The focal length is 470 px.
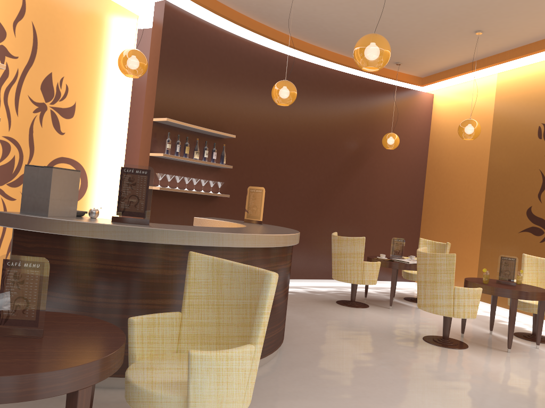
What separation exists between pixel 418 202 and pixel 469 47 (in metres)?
3.11

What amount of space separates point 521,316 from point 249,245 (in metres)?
5.51

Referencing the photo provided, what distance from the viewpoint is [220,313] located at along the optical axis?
8.65ft

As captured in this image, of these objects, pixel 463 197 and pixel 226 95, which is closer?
pixel 226 95

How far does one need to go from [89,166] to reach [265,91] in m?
2.93

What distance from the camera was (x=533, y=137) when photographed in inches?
279

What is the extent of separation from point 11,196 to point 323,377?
388cm

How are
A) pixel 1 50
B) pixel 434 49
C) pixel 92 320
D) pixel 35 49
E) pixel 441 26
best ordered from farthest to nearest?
pixel 434 49
pixel 441 26
pixel 35 49
pixel 1 50
pixel 92 320

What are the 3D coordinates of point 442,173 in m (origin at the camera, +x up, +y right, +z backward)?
(0.56, 3.16, -8.81)

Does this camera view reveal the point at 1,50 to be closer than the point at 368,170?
Yes

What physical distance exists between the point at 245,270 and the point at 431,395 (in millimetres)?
2024

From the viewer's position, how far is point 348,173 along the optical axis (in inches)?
335

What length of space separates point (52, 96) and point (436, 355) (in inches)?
202

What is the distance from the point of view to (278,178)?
774 centimetres

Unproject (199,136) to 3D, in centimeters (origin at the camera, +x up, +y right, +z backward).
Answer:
(95, -103, -666)

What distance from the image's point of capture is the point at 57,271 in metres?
3.11

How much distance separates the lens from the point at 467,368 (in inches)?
172

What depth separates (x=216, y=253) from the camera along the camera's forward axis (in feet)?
11.0

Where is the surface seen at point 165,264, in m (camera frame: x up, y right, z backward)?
(-0.41, -0.72, -3.19)

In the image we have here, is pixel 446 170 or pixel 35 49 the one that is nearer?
pixel 35 49

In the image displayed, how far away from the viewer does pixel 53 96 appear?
5.57 meters

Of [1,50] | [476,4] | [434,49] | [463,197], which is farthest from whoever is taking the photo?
[463,197]

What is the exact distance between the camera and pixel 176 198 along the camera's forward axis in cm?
643
